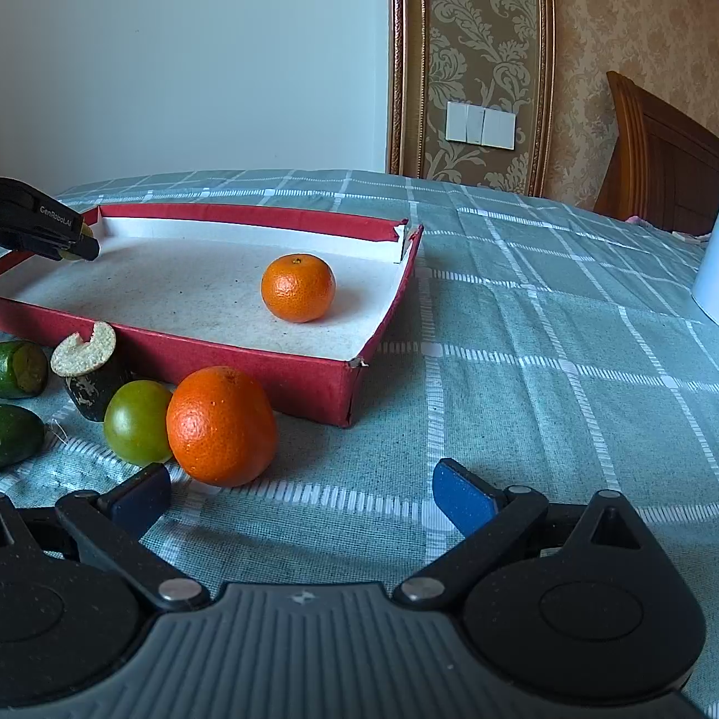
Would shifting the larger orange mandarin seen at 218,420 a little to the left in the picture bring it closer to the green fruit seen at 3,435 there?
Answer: Yes
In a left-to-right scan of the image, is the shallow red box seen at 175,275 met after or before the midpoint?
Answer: Before
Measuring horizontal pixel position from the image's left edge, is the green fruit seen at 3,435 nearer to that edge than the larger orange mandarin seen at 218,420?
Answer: Yes
